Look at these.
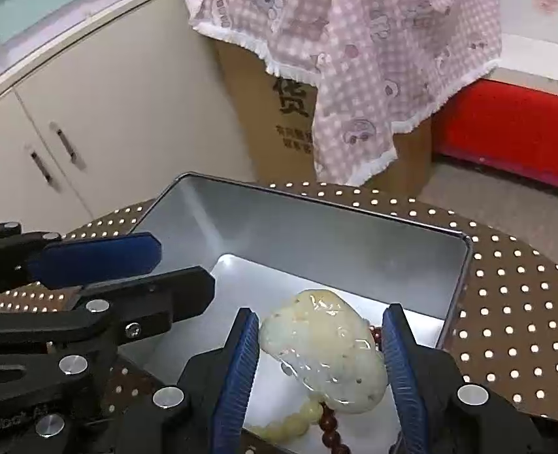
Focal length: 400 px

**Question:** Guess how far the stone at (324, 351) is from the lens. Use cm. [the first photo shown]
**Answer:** 11.3

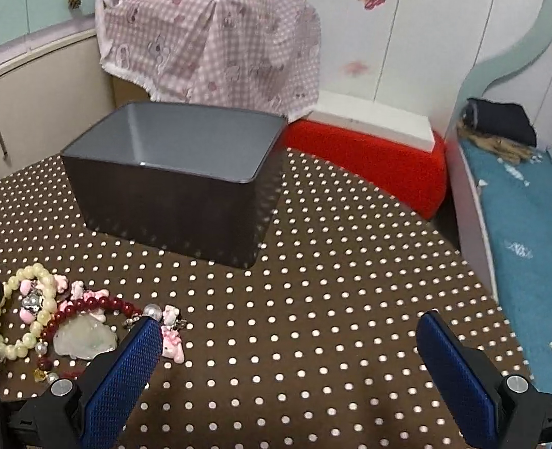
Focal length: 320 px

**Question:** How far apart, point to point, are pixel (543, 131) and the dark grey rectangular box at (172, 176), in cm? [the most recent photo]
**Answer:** 167.9

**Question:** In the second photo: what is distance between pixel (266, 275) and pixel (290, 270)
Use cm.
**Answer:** 1.7

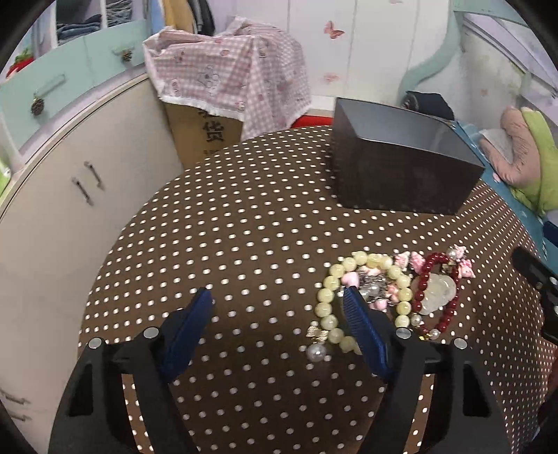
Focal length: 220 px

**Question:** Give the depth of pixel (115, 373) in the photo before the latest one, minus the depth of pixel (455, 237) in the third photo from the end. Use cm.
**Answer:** -5.9

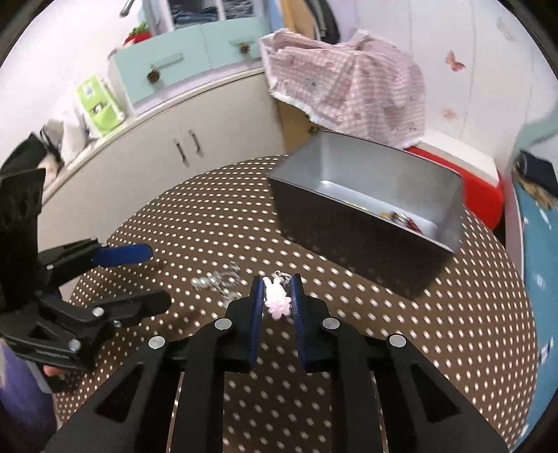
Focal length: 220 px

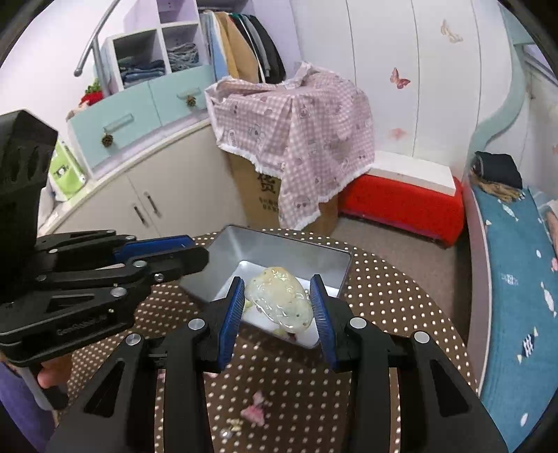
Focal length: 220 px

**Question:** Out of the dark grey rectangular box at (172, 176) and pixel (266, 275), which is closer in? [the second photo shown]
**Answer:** dark grey rectangular box at (172, 176)

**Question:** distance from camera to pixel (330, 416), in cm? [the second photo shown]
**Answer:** 14.3

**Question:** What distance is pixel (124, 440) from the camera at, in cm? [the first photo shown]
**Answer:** 6.5

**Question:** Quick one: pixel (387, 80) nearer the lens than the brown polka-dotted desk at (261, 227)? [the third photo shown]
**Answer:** No.

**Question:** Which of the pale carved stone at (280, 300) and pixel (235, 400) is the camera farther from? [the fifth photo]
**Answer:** pixel (235, 400)

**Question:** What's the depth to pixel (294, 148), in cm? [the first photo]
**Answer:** 105.8

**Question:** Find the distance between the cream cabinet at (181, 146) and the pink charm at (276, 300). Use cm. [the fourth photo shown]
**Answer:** 77.9

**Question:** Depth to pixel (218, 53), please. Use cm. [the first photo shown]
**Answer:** 98.4

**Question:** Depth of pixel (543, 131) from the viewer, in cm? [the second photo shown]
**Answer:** 109.1

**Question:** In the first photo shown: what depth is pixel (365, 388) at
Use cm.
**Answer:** 10.5

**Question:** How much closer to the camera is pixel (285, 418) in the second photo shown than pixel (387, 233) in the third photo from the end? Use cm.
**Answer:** 2.3

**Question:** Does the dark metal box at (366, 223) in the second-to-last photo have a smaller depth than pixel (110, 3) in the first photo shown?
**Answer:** Yes.

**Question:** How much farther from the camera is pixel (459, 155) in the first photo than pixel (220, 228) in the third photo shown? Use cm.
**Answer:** 101.0

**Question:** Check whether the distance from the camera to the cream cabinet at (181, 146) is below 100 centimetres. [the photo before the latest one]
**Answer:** Yes.

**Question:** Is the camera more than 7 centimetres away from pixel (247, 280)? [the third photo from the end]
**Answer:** Yes.

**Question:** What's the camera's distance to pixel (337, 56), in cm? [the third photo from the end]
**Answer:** 98.4

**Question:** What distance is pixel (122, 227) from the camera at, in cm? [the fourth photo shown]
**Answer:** 26.4

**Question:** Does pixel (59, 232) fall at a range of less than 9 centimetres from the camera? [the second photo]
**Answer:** No.

